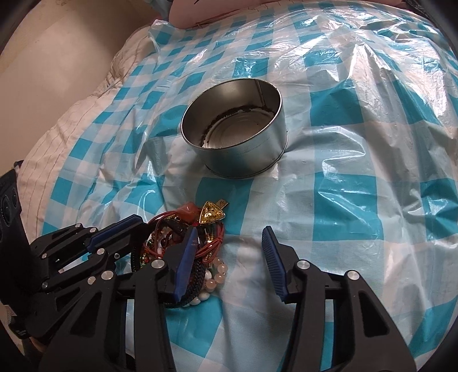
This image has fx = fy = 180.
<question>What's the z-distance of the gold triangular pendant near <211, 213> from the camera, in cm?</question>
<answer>14.0 centimeters</answer>
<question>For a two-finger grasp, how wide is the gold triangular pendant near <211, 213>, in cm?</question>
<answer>1.9 centimeters</answer>
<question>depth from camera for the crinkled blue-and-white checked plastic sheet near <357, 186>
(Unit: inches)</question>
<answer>4.4 inches</answer>
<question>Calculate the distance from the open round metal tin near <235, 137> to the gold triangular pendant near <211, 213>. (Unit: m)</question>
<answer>0.095 meters</answer>
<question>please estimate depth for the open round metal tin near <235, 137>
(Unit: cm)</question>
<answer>19.3 centimeters</answer>
